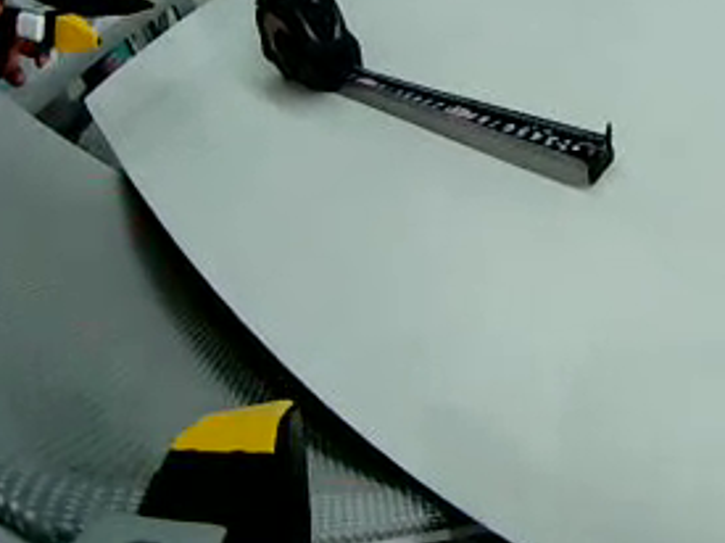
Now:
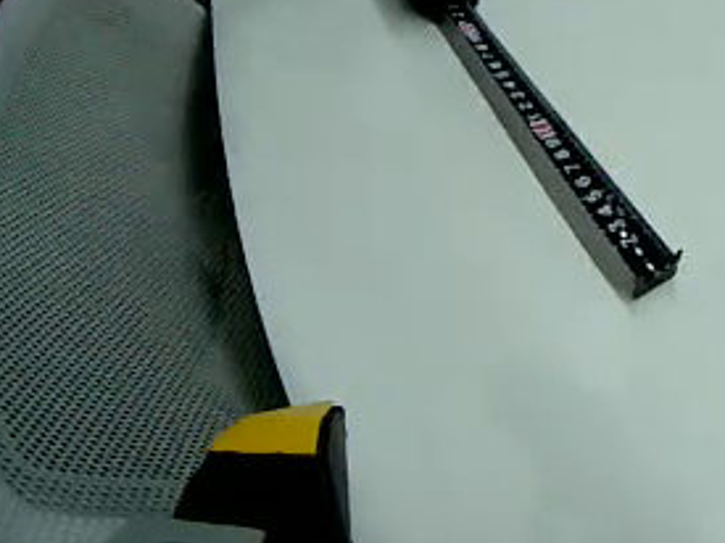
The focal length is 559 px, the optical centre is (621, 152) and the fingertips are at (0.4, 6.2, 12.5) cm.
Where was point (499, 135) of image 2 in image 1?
[423, 135]
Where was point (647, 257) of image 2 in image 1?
[585, 147]
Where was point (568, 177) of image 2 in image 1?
[497, 132]
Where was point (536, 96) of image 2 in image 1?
[443, 96]
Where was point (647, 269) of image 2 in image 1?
[589, 155]
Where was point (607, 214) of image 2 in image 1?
[539, 137]
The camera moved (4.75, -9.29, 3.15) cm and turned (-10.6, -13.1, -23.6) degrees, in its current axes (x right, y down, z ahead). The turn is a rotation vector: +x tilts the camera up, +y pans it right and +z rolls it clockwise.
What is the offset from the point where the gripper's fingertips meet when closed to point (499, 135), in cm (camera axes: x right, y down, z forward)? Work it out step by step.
Match in image 1: (423, 135)
Lens distortion: small
Corrected for the turn = (423, 135) rotated by (10.6, 13.1, 23.6) degrees = (595, -16)
Shift in y = -16 - 135 = -151 px
Pixels from centre = -16 - 152 = -168 px
Depth = (focal length * move down - pixels from centre * move ahead) / shift = (559 * (-9.29) - (-168) * 3.15) / (-151) = (-5193.11 - (-529.2)) / (-151) = -4663.91 / (-151) = 30.9 cm
Right of the camera = (x - centre x) * depth / focal length = (499 - 621) * 30.9 / 559 = -6.7 cm
Down from the camera = (y - centre y) * depth / focal length = (135 - 152) * 30.9 / 559 = -0.9 cm
From the fingertips = (right, down, depth) - fingertips = (-6.7, -0.9, 30.9) - (0.4, 6.2, 12.5) = (-7.1, -7.1, 18.4) cm
Is that point where the fingertips would close? no
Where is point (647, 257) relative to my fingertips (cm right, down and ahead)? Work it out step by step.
Match in image 1: (585, 147)
Lens distortion: small
Corrected for the turn = (585, 147) rotated by (10.6, 13.1, 23.6) degrees = (738, 56)
Shift in y = 56 - 257 = -201 px
Pixels from centre = 56 - 152 = -96 px
Depth = (focal length * move down - pixels from centre * move ahead) / shift = (559 * (-9.29) - (-96) * 3.15) / (-201) = (-5193.11 - (-302.4)) / (-201) = -4890.71 / (-201) = 24.3 cm
Right of the camera = (x - centre x) * depth / focal length = (647 - 621) * 24.3 / 559 = 1.1 cm
Down from the camera = (y - centre y) * depth / focal length = (257 - 152) * 24.3 / 559 = 4.6 cm
From the fingertips = (right, down, depth) - fingertips = (1.1, 4.6, 24.3) - (0.4, 6.2, 12.5) = (0.7, -1.6, 11.8) cm
Is that point where the fingertips would close? no
